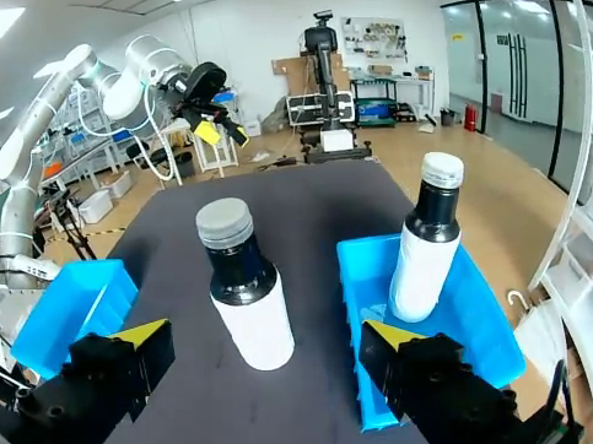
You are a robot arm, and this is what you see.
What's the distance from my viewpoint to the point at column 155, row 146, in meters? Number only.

3.165

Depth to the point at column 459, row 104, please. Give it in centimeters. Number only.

356.1

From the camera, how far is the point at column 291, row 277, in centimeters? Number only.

38.7

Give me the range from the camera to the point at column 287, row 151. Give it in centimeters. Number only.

300.0

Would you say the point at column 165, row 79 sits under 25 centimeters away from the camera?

no

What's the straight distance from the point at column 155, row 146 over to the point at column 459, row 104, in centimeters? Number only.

496.2

